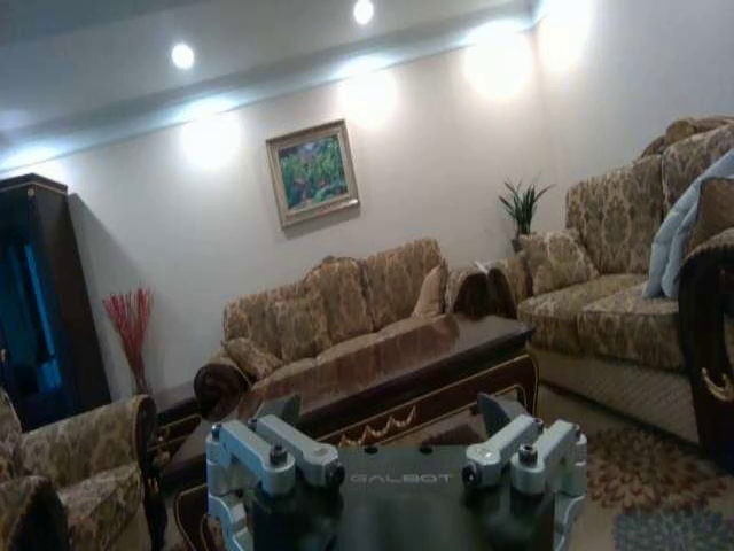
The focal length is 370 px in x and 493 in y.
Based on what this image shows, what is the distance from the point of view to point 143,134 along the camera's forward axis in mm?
3492

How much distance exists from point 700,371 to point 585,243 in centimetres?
134.1

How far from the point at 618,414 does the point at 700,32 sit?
2.053 m

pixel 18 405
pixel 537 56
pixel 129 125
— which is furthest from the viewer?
pixel 537 56

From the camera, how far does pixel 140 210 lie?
3476mm

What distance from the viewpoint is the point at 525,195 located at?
12.057 ft

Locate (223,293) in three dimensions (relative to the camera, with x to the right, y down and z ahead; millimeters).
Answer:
(-1409, 85, 3563)

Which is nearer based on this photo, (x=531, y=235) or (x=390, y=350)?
(x=390, y=350)

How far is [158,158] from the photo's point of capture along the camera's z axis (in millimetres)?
3506

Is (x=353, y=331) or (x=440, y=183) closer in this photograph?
(x=353, y=331)

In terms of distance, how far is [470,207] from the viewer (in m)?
3.900

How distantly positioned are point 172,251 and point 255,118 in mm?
1244

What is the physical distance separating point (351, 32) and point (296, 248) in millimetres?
1681

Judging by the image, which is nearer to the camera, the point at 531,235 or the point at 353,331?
the point at 531,235

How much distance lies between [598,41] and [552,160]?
986mm

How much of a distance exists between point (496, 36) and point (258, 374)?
11.557 feet

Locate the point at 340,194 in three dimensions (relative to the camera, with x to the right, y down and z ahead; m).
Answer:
(-0.298, -0.656, 3.744)

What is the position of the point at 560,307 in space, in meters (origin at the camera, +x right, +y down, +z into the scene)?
(1.107, 0.112, 2.143)

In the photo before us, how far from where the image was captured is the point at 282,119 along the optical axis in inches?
144.52

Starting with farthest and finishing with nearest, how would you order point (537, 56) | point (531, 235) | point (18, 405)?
point (537, 56) > point (18, 405) > point (531, 235)

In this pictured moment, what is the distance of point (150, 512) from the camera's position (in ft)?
6.876

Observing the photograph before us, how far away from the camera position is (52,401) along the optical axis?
3.095 meters

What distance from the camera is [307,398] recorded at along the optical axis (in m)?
1.826
